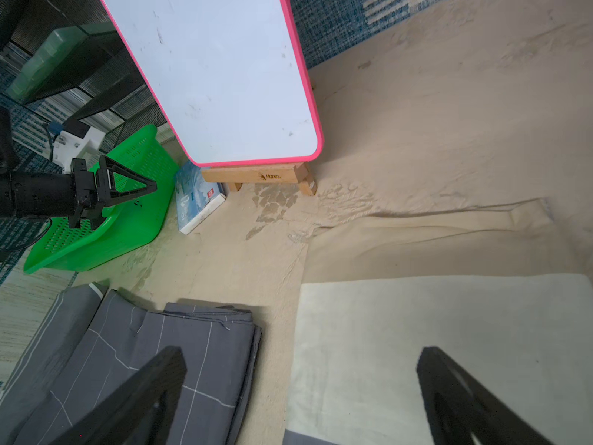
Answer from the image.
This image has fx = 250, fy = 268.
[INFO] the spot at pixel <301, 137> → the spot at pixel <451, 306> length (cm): 20.6
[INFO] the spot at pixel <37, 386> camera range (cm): 42.7
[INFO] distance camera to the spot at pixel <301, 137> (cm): 27.6
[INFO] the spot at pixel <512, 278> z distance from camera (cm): 18.5
